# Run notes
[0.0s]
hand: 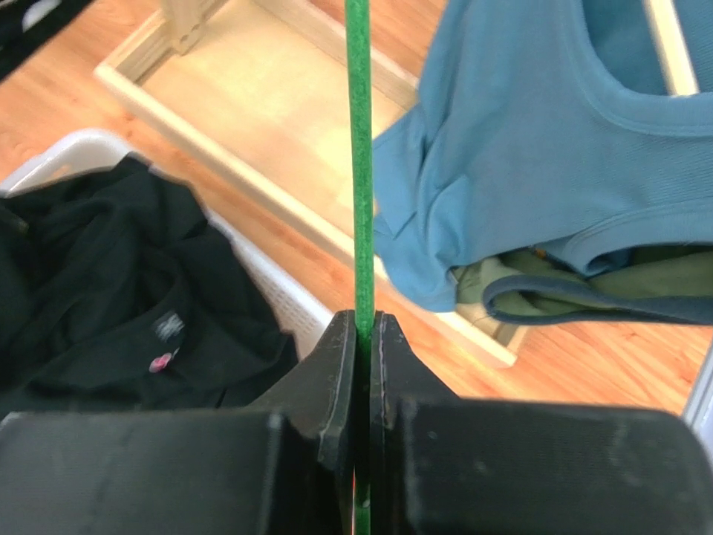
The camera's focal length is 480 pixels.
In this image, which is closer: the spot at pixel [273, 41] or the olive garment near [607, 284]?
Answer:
the olive garment near [607, 284]
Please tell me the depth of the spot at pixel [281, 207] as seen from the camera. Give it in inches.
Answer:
approx. 21.2 in
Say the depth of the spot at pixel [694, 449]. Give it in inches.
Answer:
approx. 1.3 in
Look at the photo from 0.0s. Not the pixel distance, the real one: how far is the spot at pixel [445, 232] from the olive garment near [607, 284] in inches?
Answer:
approx. 8.4 in
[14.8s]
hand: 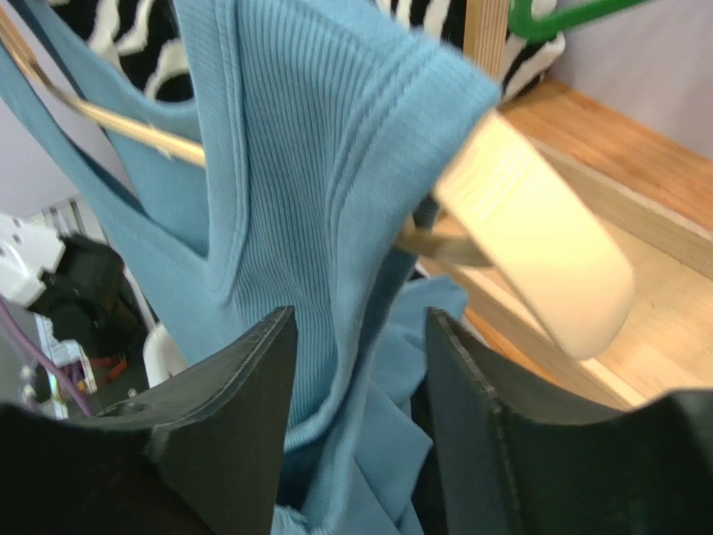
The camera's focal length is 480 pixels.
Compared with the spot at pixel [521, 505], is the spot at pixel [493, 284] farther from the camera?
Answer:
yes
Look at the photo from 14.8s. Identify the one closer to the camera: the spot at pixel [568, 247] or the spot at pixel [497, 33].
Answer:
the spot at pixel [568, 247]
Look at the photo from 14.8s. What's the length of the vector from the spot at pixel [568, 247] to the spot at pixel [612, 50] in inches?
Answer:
approx. 29.4 in
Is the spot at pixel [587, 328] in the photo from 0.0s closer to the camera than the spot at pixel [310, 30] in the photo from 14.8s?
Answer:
no
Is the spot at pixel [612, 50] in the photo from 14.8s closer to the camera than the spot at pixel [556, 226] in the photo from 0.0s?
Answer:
no
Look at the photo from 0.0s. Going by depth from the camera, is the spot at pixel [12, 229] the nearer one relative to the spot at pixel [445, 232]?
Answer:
yes
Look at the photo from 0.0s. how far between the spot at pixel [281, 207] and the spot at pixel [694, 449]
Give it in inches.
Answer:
approx. 20.6 in
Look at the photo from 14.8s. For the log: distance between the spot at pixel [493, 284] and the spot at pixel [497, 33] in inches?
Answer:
approx. 10.1 in
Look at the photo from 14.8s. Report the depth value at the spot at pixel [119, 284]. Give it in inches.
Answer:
approx. 19.5 in
